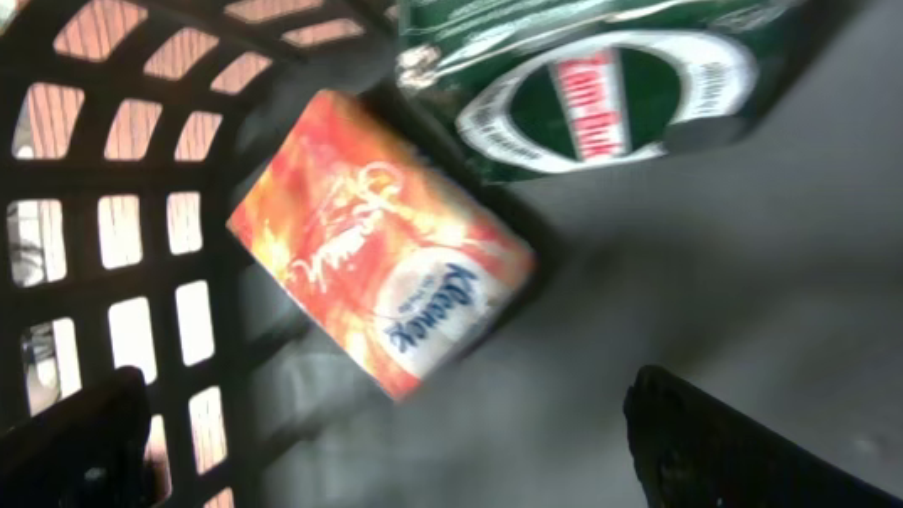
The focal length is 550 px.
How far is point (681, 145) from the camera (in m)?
0.13
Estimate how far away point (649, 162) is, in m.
0.14
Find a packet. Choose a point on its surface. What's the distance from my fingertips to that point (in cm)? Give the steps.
Where the fingertips would meet: at (378, 399), depth ≈ 9.5 cm
Packet: at (401, 264), depth ≈ 14.2 cm
Forward = object depth − fingertip depth = 14.2 − 9.5 = 4.7 cm
Right of the fingertips ≈ 0.5 cm
Down from the fingertips ≈ -1.8 cm
Straight-line distance = √(forward² + right² + down²) = √(4.7² + 0.5² + (-1.8)²) = 5.1 cm
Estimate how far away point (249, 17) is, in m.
0.13
